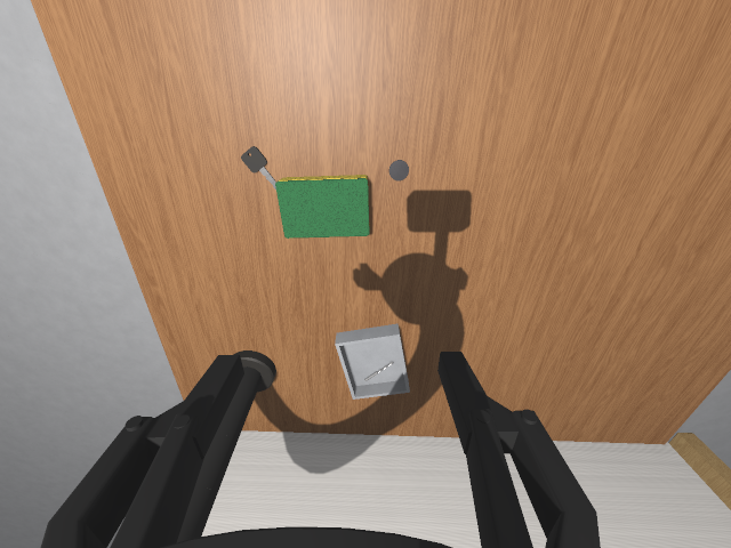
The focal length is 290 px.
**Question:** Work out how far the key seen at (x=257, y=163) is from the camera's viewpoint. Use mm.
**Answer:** 372 millimetres

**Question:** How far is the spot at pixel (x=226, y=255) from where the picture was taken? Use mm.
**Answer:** 437 millimetres

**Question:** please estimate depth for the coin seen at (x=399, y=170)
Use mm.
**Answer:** 375 millimetres

